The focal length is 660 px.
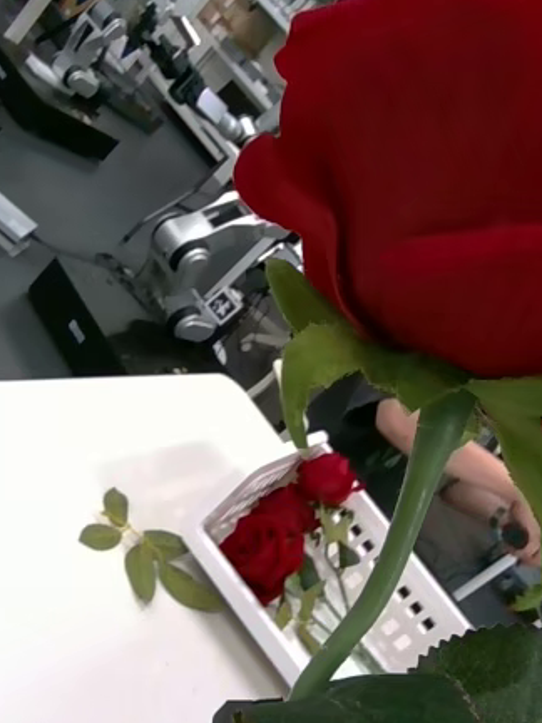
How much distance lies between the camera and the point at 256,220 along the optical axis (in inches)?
85.65

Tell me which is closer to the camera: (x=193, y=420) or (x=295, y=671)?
(x=295, y=671)

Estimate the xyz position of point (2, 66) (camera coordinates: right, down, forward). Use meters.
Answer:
(-1.352, -1.488, 3.412)

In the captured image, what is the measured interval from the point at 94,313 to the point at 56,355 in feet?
0.63

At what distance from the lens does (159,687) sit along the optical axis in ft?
1.72

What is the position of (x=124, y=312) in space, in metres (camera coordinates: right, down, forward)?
(-0.520, -0.173, 2.375)

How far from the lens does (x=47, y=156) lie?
337.9 cm

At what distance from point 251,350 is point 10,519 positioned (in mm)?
2947

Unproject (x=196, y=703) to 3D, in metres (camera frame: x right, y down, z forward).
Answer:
(-0.063, 0.289, 0.540)

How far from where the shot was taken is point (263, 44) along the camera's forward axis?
5.35 m

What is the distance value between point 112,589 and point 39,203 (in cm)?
264.3

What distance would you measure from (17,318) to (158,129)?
151.26 inches

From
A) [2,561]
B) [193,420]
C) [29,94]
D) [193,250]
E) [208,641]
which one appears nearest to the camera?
[2,561]

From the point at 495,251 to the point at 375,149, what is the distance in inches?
0.92

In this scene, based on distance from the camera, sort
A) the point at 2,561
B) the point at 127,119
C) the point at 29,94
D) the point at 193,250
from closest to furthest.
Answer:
the point at 2,561, the point at 193,250, the point at 29,94, the point at 127,119

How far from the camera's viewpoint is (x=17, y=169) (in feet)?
9.81

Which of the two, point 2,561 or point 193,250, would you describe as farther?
point 193,250

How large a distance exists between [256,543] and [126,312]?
1.83m

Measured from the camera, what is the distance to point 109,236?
10.643 ft

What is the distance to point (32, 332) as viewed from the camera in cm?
219.5

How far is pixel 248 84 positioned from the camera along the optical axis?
5404mm

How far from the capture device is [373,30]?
3.37 inches

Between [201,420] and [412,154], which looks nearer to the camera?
[412,154]
